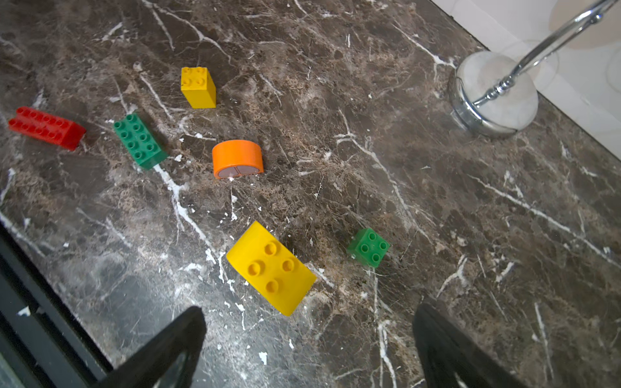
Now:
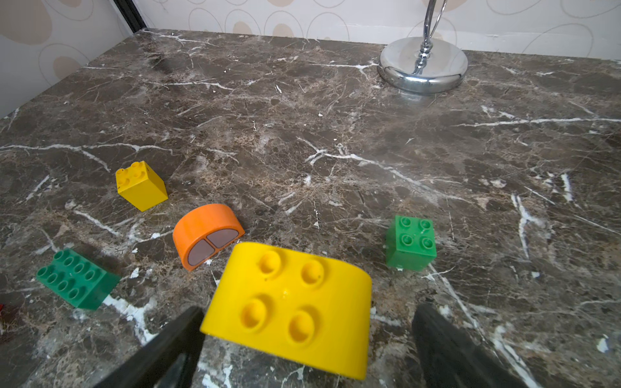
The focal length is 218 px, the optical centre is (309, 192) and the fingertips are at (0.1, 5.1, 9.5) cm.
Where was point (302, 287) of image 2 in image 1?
[280, 269]
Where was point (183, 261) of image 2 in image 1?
[215, 173]
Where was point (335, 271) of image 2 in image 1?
[299, 270]
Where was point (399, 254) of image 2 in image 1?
[356, 252]
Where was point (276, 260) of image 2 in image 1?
[274, 249]
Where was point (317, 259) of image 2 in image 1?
[294, 259]
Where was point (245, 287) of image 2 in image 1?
[254, 253]
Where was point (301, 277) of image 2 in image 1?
[282, 265]
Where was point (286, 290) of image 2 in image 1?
[273, 266]
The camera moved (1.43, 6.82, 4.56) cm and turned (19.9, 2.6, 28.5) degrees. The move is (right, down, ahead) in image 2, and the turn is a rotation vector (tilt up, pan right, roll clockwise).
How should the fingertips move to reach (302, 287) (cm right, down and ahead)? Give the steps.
Same point in image 1: (280, 269)
Lens distortion: small
Without the rotation = (280, 269) rotated by (-19.9, -2.6, -28.5) degrees = (334, 377)
Shift in y = 377 - 287 = 90 px
Pixels from centre = 377 - 192 = 185 px
Depth = (focal length × move down - pixels from centre × move ahead) / shift = (218 × 6.82 - 185 × 4.56) / 90 = (1486.76 - 843.6) / 90 = 643.16 / 90 = 7.1 cm
Right of the camera ≈ -0.2 cm
Down from the camera ≈ 2.9 cm
Offset = (right, down, depth) - fingertips = (-0.2, 2.9, 7.1) - (0.1, 5.1, 9.5) = (-0.3, -2.2, -2.4) cm
Would closing now pinch that exact spot? no
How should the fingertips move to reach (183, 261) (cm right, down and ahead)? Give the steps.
Same point in image 1: (215, 173)
Lens distortion: small, but non-square pixels can throw off triangulation
Depth by eye ≈ 20.4 cm
Right of the camera ≈ -11.8 cm
Down from the camera ≈ 6.0 cm
Offset = (right, down, depth) - fingertips = (-11.8, 6.0, 20.4) - (0.1, 5.1, 9.5) = (-11.9, 0.9, 10.9) cm
Would closing now pinch that exact spot? no
